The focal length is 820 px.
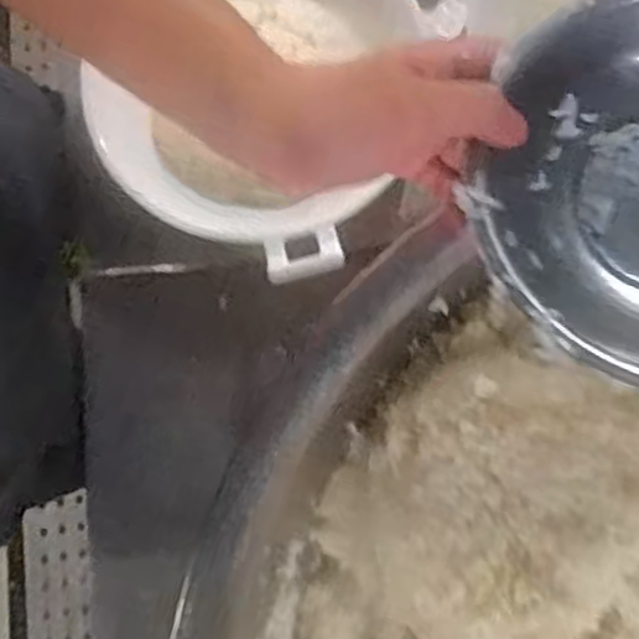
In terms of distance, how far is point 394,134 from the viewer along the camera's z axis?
0.34 meters

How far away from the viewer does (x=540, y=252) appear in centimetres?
37.4

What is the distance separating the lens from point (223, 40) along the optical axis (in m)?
0.36

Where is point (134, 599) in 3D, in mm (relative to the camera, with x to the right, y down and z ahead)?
(-130, 190, 660)

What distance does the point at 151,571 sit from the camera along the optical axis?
0.66 meters

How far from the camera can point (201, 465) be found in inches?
25.93

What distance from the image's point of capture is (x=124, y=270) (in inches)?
25.35

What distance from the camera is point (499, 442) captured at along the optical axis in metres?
0.47

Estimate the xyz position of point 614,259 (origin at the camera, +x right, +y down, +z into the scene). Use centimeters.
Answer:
(13.9, -3.0, 38.4)

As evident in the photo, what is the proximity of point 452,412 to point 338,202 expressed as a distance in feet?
0.56

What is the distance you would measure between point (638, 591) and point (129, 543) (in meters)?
0.35

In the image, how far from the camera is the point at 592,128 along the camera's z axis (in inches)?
15.54

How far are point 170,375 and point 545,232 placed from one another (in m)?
0.36

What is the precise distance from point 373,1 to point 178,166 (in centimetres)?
20.0

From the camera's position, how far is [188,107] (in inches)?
15.05

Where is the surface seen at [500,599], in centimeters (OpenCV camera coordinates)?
(9.4, 13.6, 45.8)
